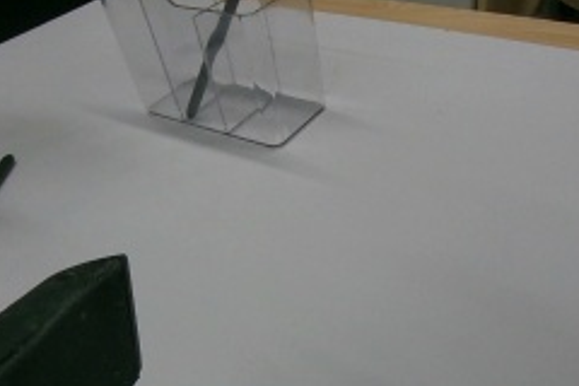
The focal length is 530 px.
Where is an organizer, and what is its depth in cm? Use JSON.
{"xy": [252, 63], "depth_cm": 29.4}
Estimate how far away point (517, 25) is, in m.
0.474
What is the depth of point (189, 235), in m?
0.284
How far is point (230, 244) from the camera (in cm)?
27.5
